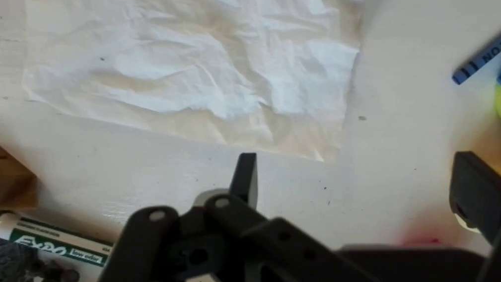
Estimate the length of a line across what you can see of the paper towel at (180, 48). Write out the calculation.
Real span: about 20.6 cm
Endpoints: (28, 48), (359, 48)
Span in the image = 359 - 28 = 331 px
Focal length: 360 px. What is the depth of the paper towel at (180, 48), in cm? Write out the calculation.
Depth = focal length * real span / span in the image = 360 * 20.6 / 331 = 22.4 cm
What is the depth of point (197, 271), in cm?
11.5
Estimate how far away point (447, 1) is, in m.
0.23
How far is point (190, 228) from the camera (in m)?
0.11
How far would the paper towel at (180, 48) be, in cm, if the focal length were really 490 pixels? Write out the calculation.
Depth = focal length * real span / span in the image = 490 * 20.6 / 331 = 30.5 cm
